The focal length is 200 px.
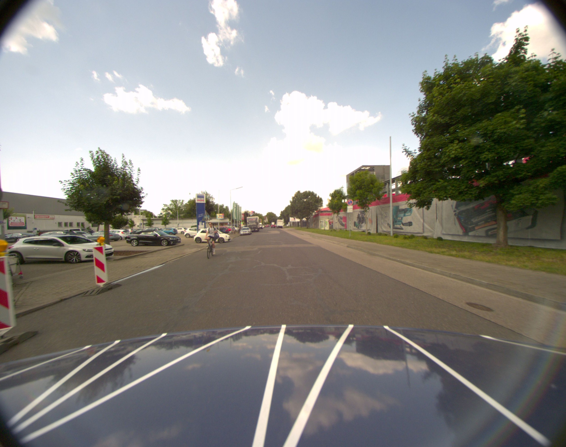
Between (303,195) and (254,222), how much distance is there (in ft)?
49.9

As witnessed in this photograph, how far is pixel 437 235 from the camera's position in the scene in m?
14.9

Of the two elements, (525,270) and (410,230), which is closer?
(525,270)

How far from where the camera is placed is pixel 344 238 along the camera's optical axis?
2144 cm

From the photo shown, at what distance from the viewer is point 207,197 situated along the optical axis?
31046mm

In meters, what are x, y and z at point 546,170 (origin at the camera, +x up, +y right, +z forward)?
(2.22, 10.61, 8.04)

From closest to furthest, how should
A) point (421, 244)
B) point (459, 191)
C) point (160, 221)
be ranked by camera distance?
1. point (459, 191)
2. point (421, 244)
3. point (160, 221)

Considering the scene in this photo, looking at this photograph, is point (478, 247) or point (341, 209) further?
point (341, 209)

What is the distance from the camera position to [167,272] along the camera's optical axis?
8098 mm

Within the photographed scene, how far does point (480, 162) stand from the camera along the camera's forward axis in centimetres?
748

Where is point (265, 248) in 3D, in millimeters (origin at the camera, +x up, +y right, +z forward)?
(-1617, -1348, 14225)

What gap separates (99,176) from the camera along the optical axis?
12531mm

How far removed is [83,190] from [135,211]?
3.42 metres

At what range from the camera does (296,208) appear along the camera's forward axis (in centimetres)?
5086

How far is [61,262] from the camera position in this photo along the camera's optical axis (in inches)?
379

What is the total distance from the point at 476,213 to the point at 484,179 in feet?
17.5

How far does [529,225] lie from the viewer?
31.4 feet

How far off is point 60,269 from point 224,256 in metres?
7.18

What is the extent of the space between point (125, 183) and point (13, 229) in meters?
68.8

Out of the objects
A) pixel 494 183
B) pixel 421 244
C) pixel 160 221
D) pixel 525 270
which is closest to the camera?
pixel 525 270

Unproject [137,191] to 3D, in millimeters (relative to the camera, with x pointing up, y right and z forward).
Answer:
(2368, -10236, 13912)

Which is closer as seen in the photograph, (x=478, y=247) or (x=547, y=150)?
(x=547, y=150)

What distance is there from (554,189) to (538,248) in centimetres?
452
